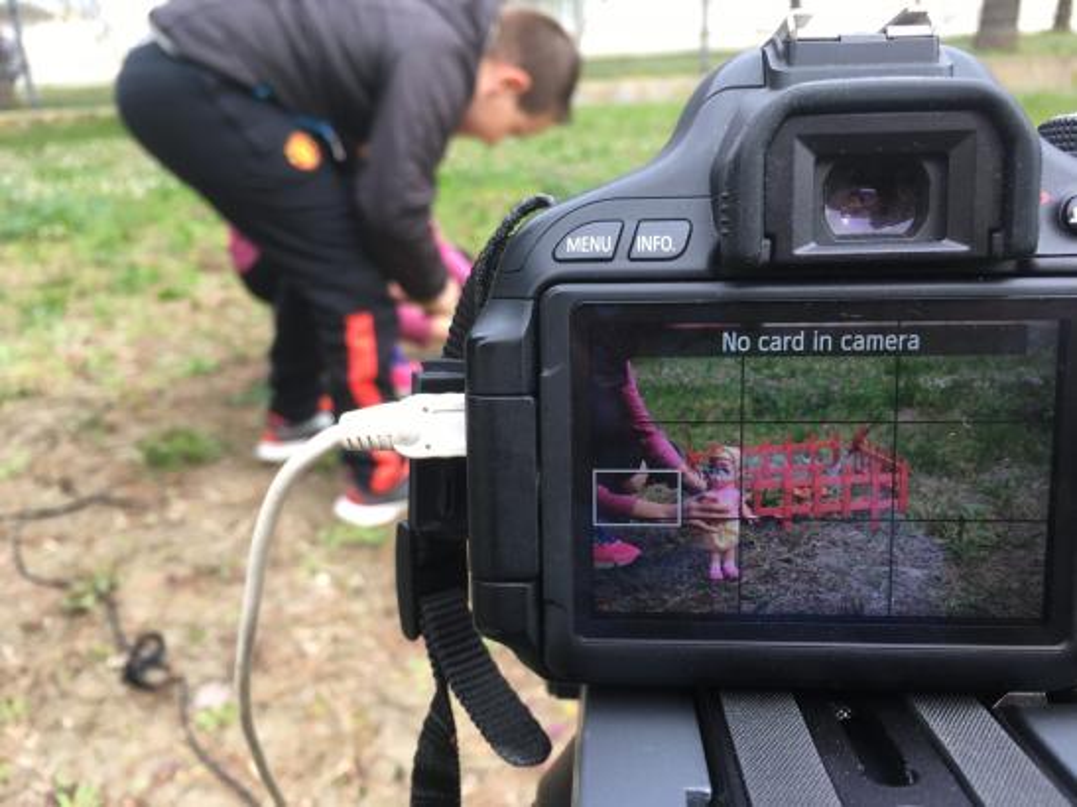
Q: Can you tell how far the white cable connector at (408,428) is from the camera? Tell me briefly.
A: 10.4 inches, roughly.
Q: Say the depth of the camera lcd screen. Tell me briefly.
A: The camera lcd screen sits about 9.9 inches away.
